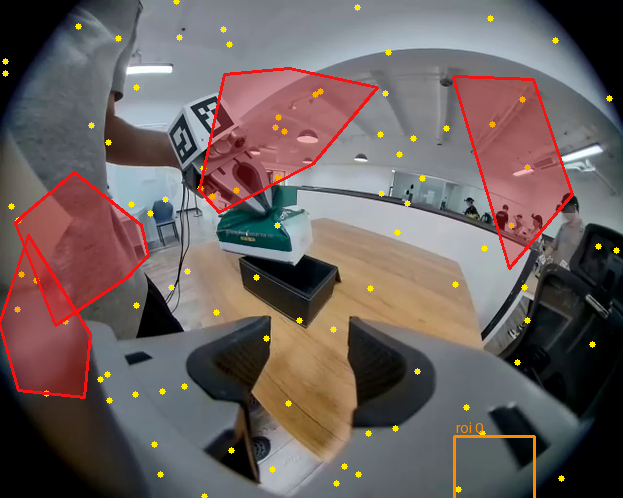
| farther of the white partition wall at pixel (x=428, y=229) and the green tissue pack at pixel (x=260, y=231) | the white partition wall |
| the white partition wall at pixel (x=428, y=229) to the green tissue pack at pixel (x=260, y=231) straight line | 0.96 meters |
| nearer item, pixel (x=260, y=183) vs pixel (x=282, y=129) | pixel (x=260, y=183) |
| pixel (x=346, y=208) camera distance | 1.12 meters |
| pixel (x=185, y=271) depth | 0.39 meters |
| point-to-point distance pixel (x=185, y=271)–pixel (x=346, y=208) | 1.06 meters |
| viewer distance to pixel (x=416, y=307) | 0.35 meters |
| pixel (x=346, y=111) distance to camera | 3.57 meters |
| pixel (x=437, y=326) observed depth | 0.29 meters |
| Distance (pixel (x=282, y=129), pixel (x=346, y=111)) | 2.53 meters |
